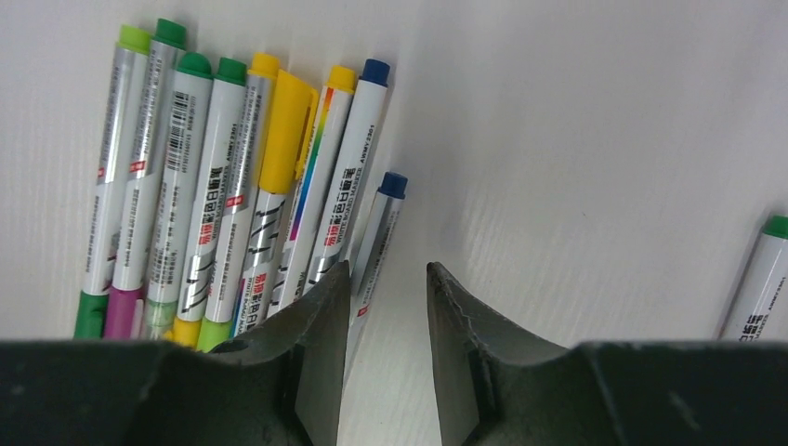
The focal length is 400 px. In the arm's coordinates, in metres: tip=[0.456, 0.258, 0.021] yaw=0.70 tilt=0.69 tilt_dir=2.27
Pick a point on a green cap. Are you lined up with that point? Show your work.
Green cap: pixel (171, 32)
Spot straight below the gripper: (388, 262)
Offset right in the picture: about -0.072 m
Offset up in the picture: about 0.083 m
Picture right, in the arm's axes = (cos(yaw), sin(yaw)) = (cos(0.70), sin(0.70)) = (0.765, 0.644)
Picture up, in the arm's axes = (-sin(yaw), cos(yaw)) = (-0.644, 0.765)
Move = offset right * picture right + offset up * picture up = -0.072 * (0.765, 0.644) + 0.083 * (-0.644, 0.765) = (-0.109, 0.017) m
Goal = tip + move = (0.456, 0.258) + (-0.109, 0.017) = (0.347, 0.275) m
Distance to move = sqrt((-0.109)^2 + 0.017^2) = 0.110 m
Lined up (within 0.02 m)? 0.110 >= 0.02, so no
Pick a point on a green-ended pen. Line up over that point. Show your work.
Green-ended pen: pixel (129, 62)
Spot straight below the gripper: (388, 262)
Offset right in the picture: about -0.087 m
Offset up in the picture: about 0.073 m
Picture right, in the arm's axes = (cos(yaw), sin(yaw)) = (cos(0.70), sin(0.70)) = (0.765, 0.644)
Picture up, in the arm's axes = (-sin(yaw), cos(yaw)) = (-0.644, 0.765)
Move = offset right * picture right + offset up * picture up = -0.087 * (0.765, 0.644) + 0.073 * (-0.644, 0.765) = (-0.114, 0.000) m
Goal = tip + move = (0.456, 0.258) + (-0.114, 0.000) = (0.342, 0.258) m
Distance to move = sqrt((-0.114)^2 + 0.000^2) = 0.114 m
Lined up already (within 0.02 m)? 0.114 >= 0.02, so no
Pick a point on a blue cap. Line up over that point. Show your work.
Blue cap: pixel (375, 69)
Spot straight below the gripper: (388, 262)
Offset right in the picture: about -0.004 m
Offset up in the picture: about 0.071 m
Picture right, in the arm's axes = (cos(yaw), sin(yaw)) = (cos(0.70), sin(0.70)) = (0.765, 0.644)
Picture up, in the arm's axes = (-sin(yaw), cos(yaw)) = (-0.644, 0.765)
Move = offset right * picture right + offset up * picture up = -0.004 * (0.765, 0.644) + 0.071 * (-0.644, 0.765) = (-0.049, 0.052) m
Goal = tip + move = (0.456, 0.258) + (-0.049, 0.052) = (0.407, 0.310) m
Distance to move = sqrt((-0.049)^2 + 0.052^2) = 0.071 m
Lined up already (within 0.02 m)? 0.071 >= 0.02, so no
